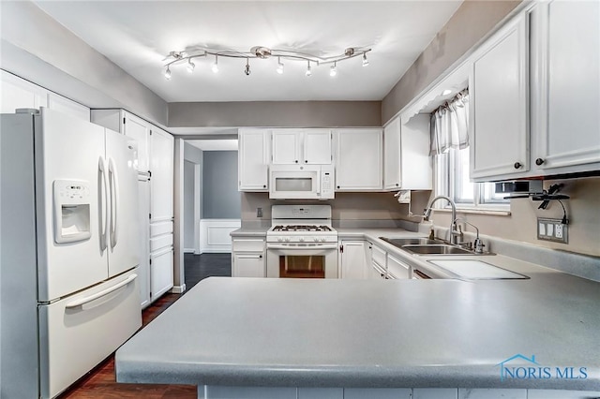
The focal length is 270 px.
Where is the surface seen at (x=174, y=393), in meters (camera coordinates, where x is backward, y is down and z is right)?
(-1.82, 1.29, -0.83)

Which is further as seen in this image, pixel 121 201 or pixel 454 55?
pixel 121 201

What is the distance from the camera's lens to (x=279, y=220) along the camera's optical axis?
143 inches

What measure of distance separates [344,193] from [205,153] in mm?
4205

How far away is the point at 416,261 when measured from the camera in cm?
170

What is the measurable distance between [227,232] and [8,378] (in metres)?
4.75

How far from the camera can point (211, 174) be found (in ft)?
21.5

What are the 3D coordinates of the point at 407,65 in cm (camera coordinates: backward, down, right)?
(-248, -121, 97)

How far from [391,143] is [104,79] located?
2816 millimetres

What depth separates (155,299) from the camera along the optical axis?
323 cm

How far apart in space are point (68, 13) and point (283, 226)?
8.66 feet

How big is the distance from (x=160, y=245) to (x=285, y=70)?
2496mm

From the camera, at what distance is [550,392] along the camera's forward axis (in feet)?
2.15

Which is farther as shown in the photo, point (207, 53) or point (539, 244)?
point (207, 53)

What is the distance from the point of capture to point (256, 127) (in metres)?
3.40

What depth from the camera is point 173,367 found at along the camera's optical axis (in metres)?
0.57

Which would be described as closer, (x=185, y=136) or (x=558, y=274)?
(x=558, y=274)

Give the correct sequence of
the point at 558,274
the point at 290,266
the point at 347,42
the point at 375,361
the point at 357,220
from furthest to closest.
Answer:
1. the point at 357,220
2. the point at 290,266
3. the point at 347,42
4. the point at 558,274
5. the point at 375,361

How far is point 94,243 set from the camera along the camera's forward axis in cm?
188

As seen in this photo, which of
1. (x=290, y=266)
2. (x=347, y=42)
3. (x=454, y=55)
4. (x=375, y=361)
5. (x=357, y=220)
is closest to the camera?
(x=375, y=361)

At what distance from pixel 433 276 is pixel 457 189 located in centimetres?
128

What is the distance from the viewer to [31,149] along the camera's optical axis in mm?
1582

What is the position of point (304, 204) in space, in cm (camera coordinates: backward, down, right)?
(-366, 7, 6)
